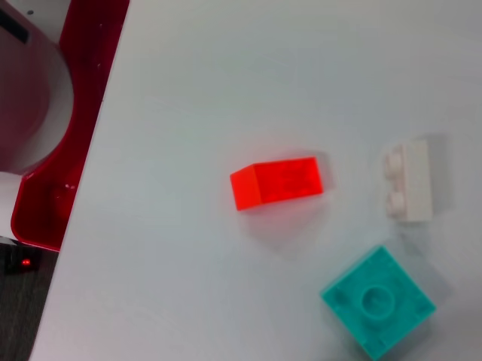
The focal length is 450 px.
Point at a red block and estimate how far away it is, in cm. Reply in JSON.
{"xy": [276, 183], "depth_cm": 17.7}
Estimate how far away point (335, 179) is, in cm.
19.1
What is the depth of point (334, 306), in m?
0.180
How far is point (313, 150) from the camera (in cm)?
19.2
